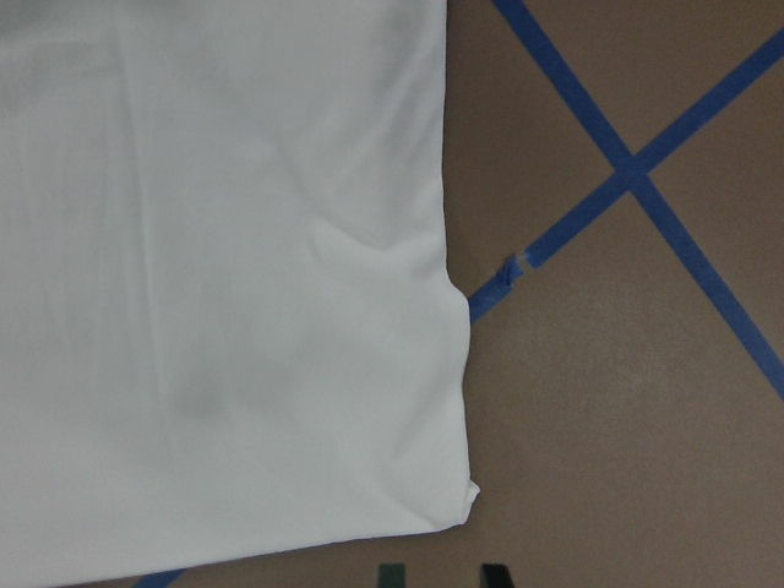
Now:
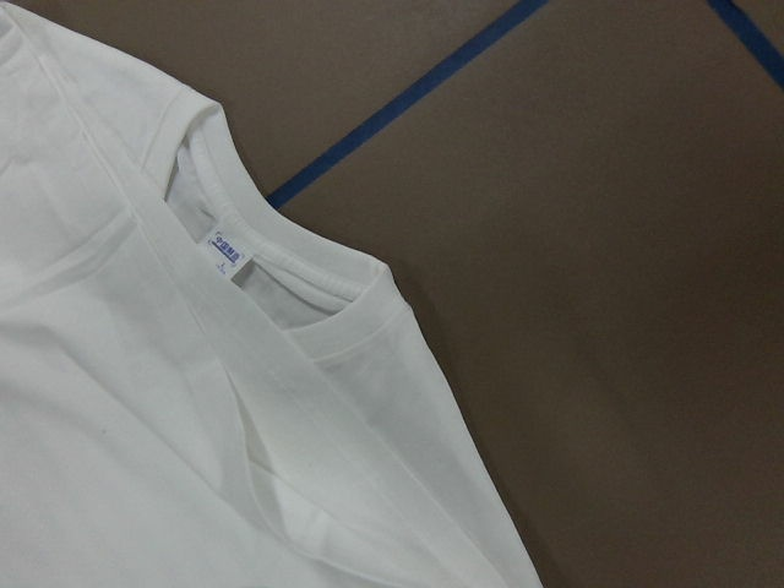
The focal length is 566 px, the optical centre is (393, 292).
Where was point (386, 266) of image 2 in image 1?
out of view
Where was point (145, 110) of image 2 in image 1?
out of view
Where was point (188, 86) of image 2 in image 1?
out of view
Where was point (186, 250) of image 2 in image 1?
out of view
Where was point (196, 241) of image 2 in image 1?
out of view
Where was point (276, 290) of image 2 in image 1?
out of view
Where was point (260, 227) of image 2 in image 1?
out of view
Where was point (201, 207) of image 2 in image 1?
out of view
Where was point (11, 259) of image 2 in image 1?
out of view
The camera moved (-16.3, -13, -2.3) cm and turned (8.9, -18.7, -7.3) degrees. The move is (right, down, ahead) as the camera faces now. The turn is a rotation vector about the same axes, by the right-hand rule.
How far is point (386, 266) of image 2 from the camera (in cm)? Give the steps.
Match in image 1: out of view, so can't triangulate
Estimated depth: about 31.0 cm
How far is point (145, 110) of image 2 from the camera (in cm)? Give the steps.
Match in image 1: out of view, so can't triangulate
Estimated depth: about 35.5 cm
